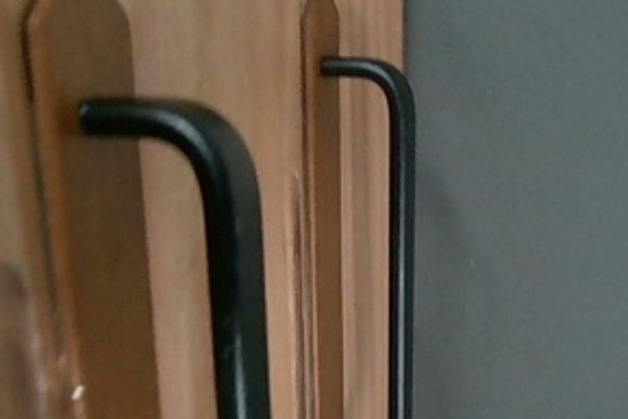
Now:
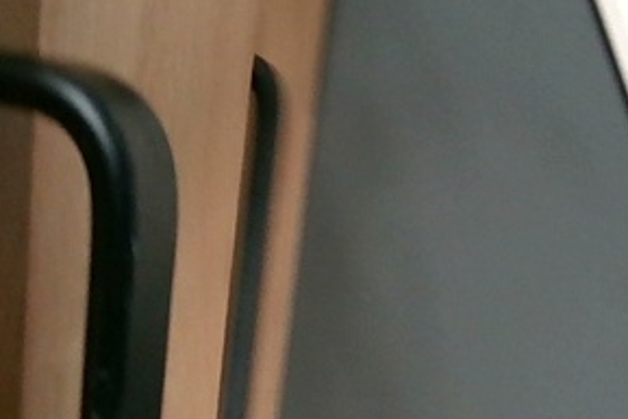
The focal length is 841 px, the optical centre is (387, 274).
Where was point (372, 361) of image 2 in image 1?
[486, 320]
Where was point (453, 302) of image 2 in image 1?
[555, 256]
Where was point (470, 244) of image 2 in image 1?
[565, 200]
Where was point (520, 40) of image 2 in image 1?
[589, 7]
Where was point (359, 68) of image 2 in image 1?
[441, 54]
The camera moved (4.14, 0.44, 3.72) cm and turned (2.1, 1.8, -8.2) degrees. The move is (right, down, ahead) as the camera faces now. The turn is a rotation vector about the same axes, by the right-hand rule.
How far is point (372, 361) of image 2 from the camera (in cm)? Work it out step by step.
Match in image 1: (486, 320)
Lens distortion: small
With the camera's turn undone = (486, 320) rotated by (-2.1, -1.8, 8.2) degrees = (450, 362)
Disparity in x = 450 - 372 = 78 px
Pixels from centre = 450 - 387 = 63 px
Depth = (focal length × move right - pixels from centre × move ahead) / disparity = (841 × 4.14 - 63 × 3.72) / 78 = (3481.74 - 234.36) / 78 = 3247.38 / 78 = 41.6 cm
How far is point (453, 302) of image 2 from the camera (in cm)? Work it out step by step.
Match in image 1: (555, 256)
Lens distortion: small
With the camera's turn undone = (555, 256) rotated by (-2.1, -1.8, 8.2) degrees = (526, 309)
Disparity in x = 526 - 453 = 73 px
Pixels from centre = 526 - 387 = 139 px
Depth = (focal length × move right - pixels from centre × move ahead) / disparity = (841 × 4.14 - 139 × 3.72) / 73 = (3481.74 - 517.08) / 73 = 2964.66 / 73 = 40.6 cm
